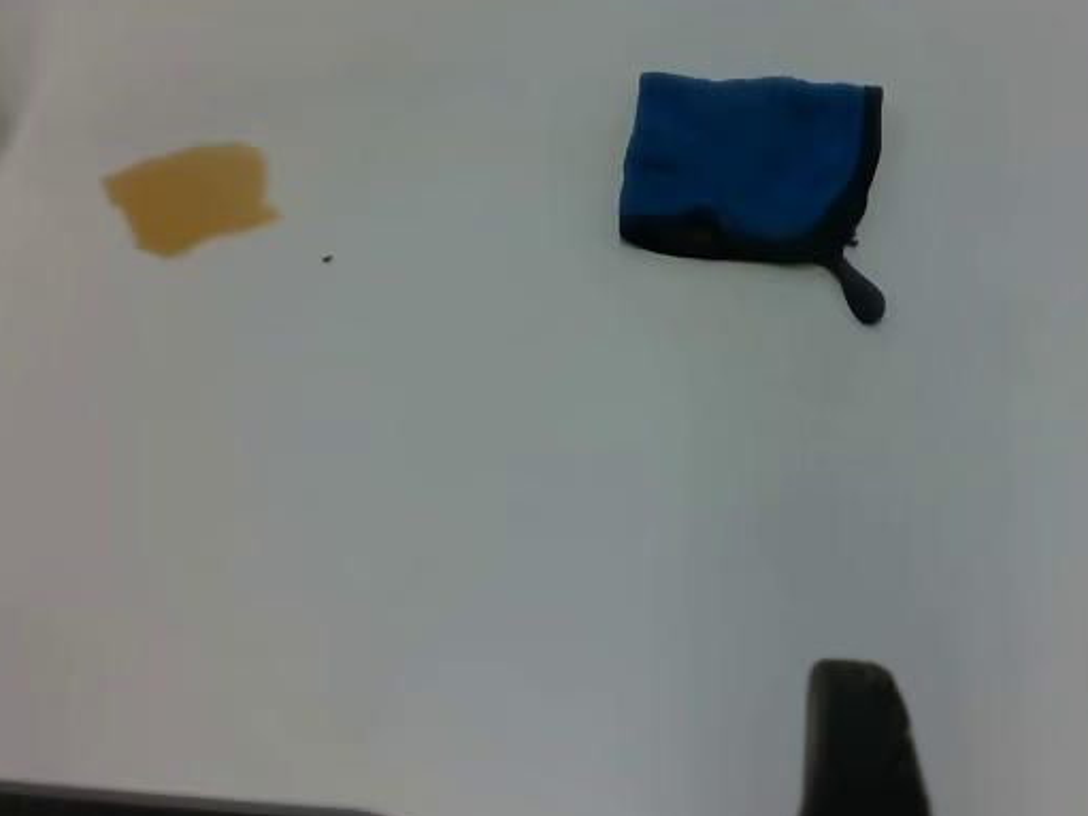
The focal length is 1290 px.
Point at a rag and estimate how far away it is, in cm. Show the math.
Position in the image: (750, 162)
Edge pixels: (620, 194), (865, 202)
Size in pixels = sqrt((865 - 620)^2 + (202 - 194)^2) = 245 px
True size ≈ 11.3 cm
Distance from the camera = focal length * true size / size in pixels = 1290 * 11.3 / 245 = 59.5 cm
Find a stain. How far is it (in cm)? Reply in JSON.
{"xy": [190, 197], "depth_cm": 61.5}
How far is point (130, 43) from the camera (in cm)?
66.8
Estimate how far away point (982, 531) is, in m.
0.52
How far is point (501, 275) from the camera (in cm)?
59.0
